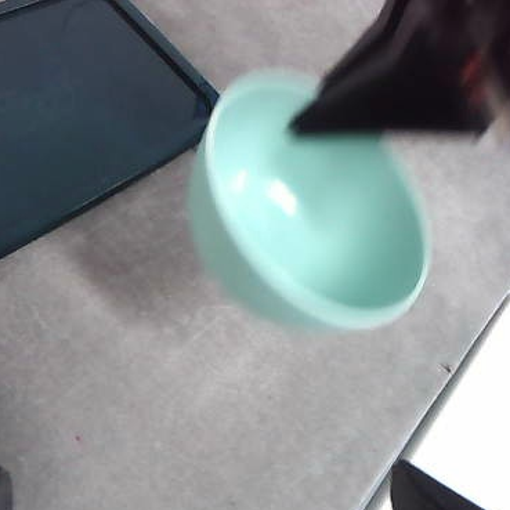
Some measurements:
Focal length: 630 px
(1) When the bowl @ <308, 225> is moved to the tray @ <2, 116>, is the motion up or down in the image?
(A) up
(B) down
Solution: A
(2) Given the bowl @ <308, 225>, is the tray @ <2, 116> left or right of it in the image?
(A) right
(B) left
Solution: B
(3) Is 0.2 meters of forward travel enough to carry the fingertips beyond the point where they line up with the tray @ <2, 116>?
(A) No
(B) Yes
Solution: A
